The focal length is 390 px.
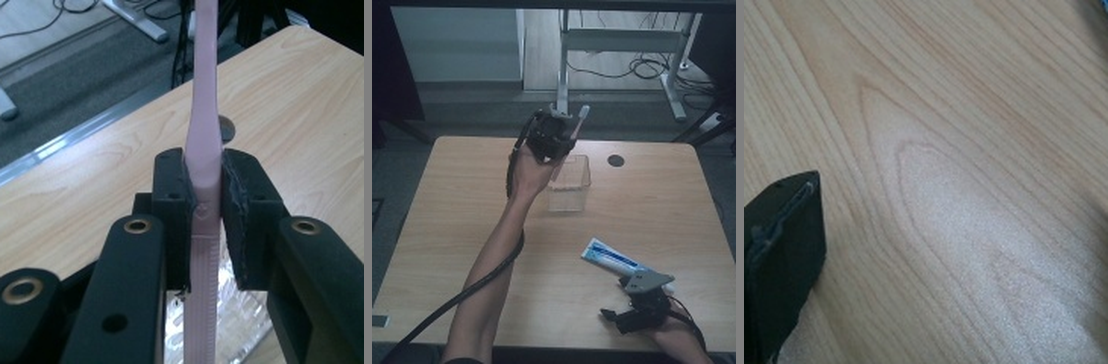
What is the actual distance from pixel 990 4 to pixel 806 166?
0.094 meters

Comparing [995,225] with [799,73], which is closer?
[995,225]

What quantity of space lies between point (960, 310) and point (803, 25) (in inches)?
4.61

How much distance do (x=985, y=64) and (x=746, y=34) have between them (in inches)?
3.54

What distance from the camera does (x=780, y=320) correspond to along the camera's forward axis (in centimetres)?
7.0

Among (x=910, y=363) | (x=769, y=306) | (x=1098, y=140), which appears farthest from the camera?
(x=1098, y=140)

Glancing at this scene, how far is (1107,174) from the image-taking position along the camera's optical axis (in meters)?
0.111

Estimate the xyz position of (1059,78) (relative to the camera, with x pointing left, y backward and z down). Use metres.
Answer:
(-0.045, -0.128, -0.035)

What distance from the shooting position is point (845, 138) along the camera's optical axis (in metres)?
0.120

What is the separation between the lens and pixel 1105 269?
98 millimetres

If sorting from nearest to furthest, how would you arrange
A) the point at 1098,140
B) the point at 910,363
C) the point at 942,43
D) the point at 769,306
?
the point at 769,306
the point at 910,363
the point at 1098,140
the point at 942,43

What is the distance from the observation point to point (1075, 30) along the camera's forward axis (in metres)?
0.138

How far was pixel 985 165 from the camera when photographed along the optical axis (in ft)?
0.374

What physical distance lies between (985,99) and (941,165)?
2.9 centimetres

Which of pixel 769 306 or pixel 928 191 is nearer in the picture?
pixel 769 306

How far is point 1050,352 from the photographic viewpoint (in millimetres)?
90

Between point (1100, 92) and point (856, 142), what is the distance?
8.2cm

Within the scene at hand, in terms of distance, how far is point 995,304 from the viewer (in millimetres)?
96

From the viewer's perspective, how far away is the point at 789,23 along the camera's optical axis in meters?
0.146

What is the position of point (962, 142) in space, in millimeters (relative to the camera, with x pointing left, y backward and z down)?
(-11, -118, -12)

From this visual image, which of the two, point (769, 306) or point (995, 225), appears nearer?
point (769, 306)

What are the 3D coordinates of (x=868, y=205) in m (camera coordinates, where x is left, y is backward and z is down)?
(0.016, -0.110, 0.007)

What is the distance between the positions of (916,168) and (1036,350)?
5.8 cm
